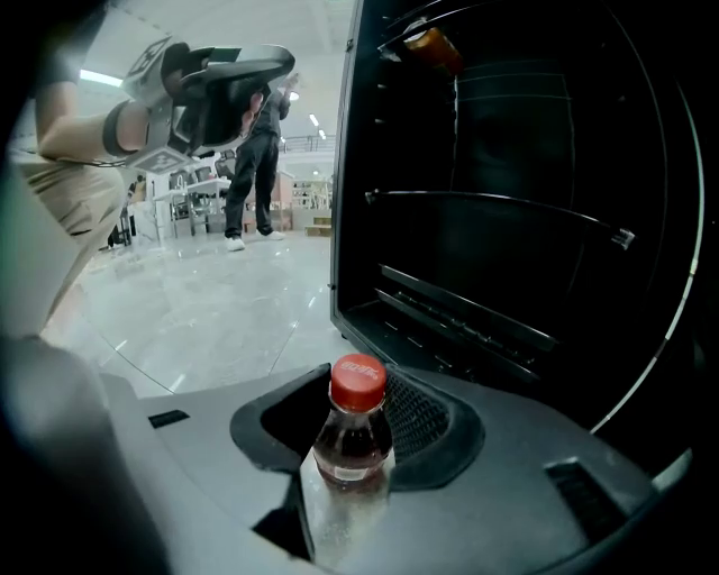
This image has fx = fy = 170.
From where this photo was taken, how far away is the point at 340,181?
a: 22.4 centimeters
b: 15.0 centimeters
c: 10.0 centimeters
a
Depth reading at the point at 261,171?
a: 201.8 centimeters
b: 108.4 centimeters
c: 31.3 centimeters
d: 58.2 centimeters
b
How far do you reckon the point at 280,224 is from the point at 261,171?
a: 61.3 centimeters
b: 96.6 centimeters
b
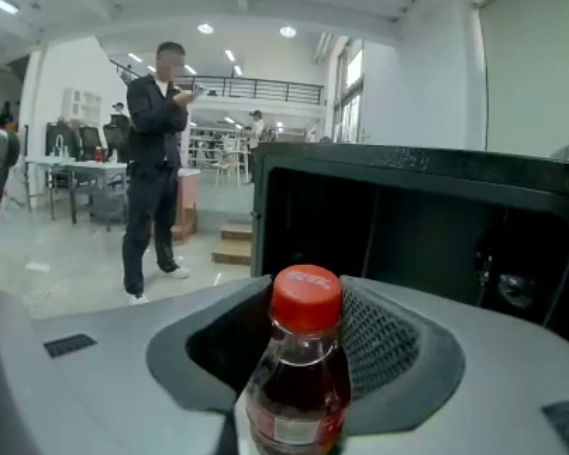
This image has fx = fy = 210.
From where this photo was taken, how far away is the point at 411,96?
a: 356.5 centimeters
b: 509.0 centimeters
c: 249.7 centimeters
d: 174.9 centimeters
d
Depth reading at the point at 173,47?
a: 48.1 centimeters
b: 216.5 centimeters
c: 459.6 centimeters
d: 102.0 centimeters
d
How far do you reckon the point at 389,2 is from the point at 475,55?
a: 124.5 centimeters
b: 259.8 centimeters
a
